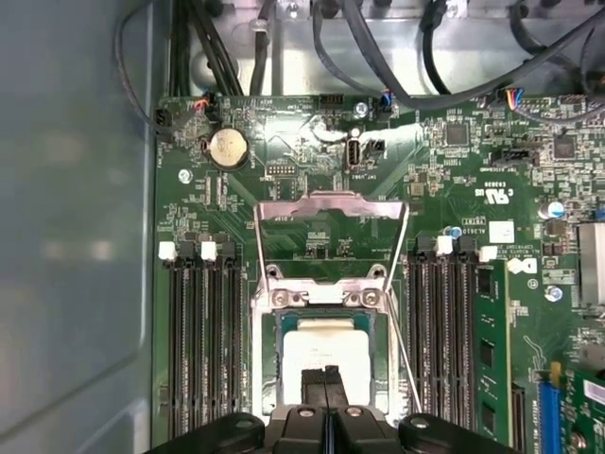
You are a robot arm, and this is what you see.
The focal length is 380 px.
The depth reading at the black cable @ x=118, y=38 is 6 in.
